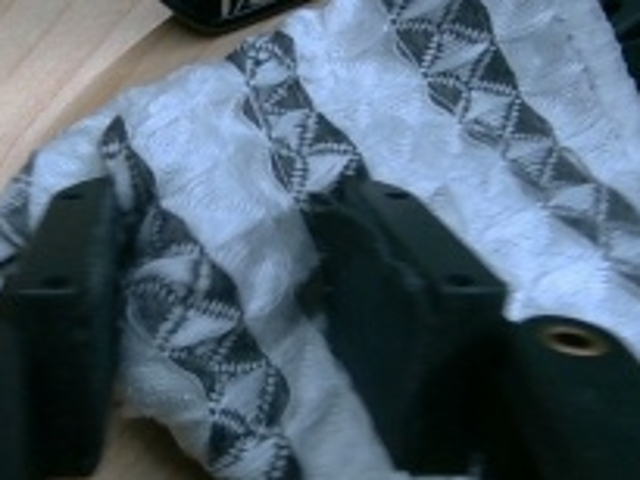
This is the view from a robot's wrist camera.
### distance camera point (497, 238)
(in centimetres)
about 9.6 centimetres

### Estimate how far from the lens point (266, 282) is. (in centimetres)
about 8.4 centimetres

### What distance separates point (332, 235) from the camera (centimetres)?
about 8.9 centimetres

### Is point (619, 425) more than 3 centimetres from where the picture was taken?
yes

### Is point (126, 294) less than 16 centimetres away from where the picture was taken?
yes

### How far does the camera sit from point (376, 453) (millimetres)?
about 84 millimetres

